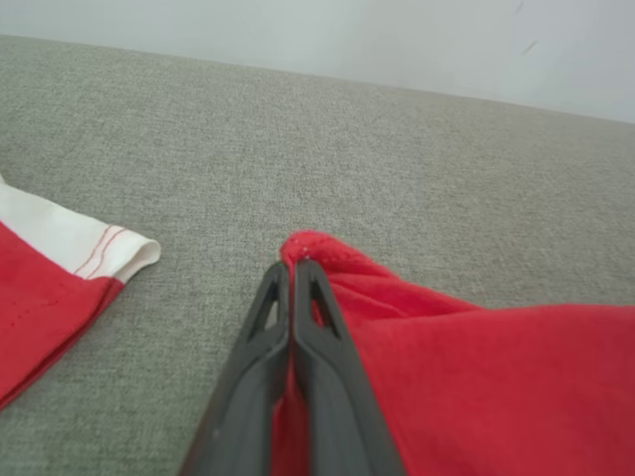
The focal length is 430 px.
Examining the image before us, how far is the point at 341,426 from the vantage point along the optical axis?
64 millimetres

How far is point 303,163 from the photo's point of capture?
19.1cm

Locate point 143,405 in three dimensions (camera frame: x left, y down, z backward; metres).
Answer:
(0.044, 0.042, -0.101)

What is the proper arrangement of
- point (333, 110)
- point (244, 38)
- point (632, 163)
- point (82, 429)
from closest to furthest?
point (82, 429), point (333, 110), point (632, 163), point (244, 38)

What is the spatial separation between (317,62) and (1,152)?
33.9cm

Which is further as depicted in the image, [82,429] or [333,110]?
[333,110]

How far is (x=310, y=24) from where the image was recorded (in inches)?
16.34

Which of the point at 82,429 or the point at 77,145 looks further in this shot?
the point at 77,145

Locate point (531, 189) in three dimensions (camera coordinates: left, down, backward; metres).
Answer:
(-0.106, -0.024, -0.217)

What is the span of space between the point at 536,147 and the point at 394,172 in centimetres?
11.6

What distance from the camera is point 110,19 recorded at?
0.384 metres

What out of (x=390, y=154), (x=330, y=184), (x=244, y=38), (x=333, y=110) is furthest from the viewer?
(x=244, y=38)

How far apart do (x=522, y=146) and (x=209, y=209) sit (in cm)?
19.7

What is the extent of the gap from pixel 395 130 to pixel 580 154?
12.6 centimetres

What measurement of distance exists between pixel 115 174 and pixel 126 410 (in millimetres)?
98

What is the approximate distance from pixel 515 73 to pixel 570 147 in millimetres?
240

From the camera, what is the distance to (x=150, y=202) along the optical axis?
0.499 ft

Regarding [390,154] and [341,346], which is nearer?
[341,346]

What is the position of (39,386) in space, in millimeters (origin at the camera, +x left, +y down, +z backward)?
(70, 37, -98)

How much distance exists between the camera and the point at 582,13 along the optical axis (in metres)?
0.444

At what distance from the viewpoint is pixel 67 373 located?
0.102 m

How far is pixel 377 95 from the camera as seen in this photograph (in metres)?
0.284

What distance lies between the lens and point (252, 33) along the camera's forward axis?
412 millimetres
